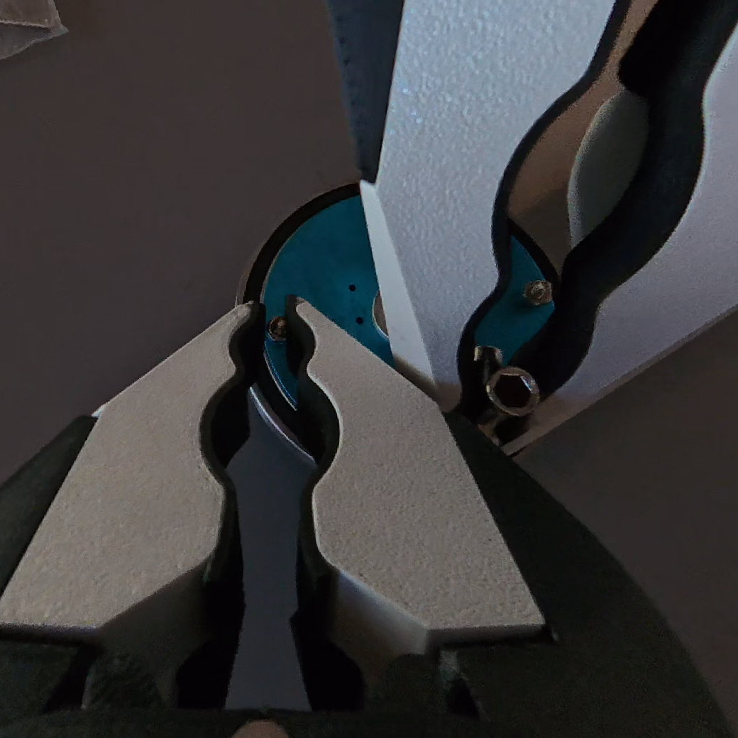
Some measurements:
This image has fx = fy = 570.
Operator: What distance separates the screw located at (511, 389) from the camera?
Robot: 4.3 in
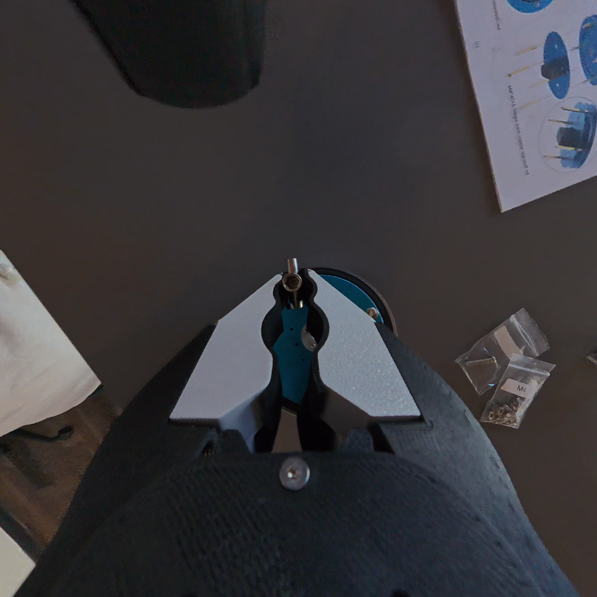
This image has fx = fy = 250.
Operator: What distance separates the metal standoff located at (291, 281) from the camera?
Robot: 5.0 in
